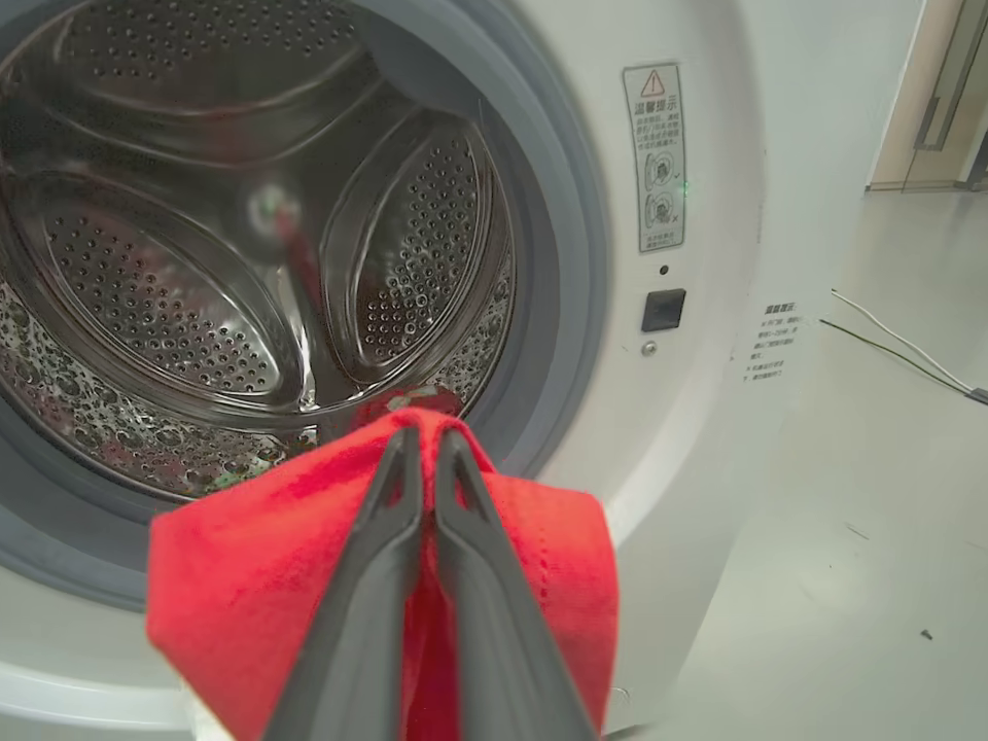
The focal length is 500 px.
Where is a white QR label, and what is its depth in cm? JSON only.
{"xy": [654, 91], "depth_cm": 20.5}
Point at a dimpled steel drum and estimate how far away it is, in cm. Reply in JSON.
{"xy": [227, 253], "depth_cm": 51.4}
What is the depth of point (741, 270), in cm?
24.3
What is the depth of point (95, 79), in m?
0.412
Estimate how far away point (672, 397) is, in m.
0.284
